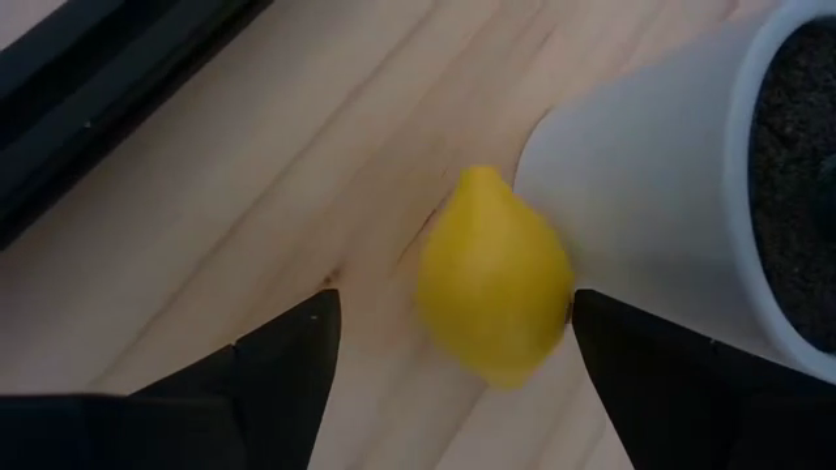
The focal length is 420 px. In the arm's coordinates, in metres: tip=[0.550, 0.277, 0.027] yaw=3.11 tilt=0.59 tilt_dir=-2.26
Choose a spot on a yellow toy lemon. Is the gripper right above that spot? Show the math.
Yellow toy lemon: at (495, 277)
Where the gripper would land: (459, 313)
Offset right in the image ≈ 0.007 m
Offset up in the image ≈ 0.008 m
Image right, in the arm's axes = (cos(yaw), sin(yaw)) = (cos(3.11), sin(3.11)) = (-1.000, 0.032)
Image up, in the arm's axes = (-sin(yaw), cos(yaw)) = (-0.032, -1.000)
Move = offset right × image right + offset up × image up = 0.007 × (-1.000, 0.032) + 0.008 × (-0.032, -1.000) = (-0.007, -0.008) m
Target = tip + move = (0.550, 0.277) + (-0.007, -0.008) = (0.543, 0.269) m
Distance to move = √((-0.007)² + (-0.008)²) = 0.011 m
Lined up (within 0.02 m)? 0.011 < 0.02, so yes
